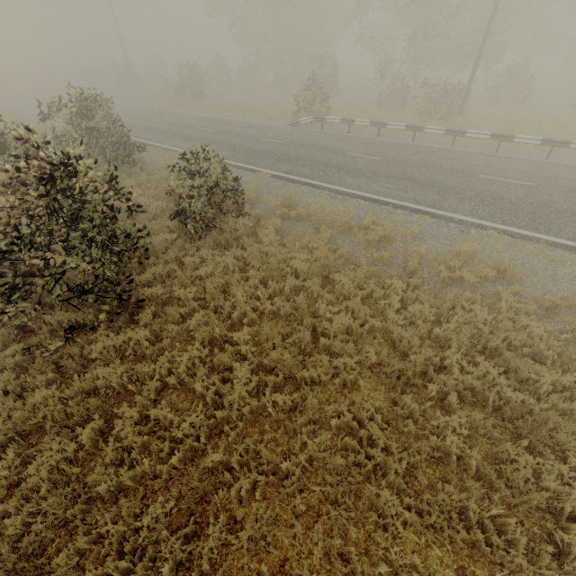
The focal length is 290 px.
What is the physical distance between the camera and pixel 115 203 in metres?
11.5

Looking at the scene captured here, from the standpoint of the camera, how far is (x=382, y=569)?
3.33 metres

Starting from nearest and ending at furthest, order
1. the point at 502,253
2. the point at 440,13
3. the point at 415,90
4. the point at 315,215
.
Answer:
1. the point at 502,253
2. the point at 315,215
3. the point at 440,13
4. the point at 415,90

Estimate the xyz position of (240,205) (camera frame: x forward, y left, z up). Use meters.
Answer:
(10.01, 1.64, 2.86)

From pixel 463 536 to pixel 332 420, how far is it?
83.5 inches

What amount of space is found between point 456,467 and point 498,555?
3.21 ft

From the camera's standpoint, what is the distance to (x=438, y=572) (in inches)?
138

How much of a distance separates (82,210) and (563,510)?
9.28 meters

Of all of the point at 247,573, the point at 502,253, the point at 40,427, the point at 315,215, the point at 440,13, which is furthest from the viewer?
the point at 440,13

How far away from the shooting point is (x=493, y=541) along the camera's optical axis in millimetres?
3518

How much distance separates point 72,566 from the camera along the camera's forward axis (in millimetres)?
3502

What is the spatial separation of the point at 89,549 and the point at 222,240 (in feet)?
22.2

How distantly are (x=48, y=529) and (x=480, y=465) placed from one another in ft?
20.2

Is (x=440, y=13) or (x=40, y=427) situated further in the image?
(x=440, y=13)

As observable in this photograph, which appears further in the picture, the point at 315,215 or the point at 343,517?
the point at 315,215

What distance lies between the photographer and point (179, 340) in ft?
21.0

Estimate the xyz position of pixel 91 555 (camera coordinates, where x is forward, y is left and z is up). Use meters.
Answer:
(3.64, 2.48, -3.38)

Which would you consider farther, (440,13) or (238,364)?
(440,13)

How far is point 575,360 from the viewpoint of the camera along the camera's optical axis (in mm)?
5527

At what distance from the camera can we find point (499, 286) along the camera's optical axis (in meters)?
6.68

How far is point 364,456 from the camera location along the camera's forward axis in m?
4.49

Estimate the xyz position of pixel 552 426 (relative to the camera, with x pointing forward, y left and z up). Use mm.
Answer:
(4102, -3762, -1967)

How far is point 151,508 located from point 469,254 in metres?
8.35
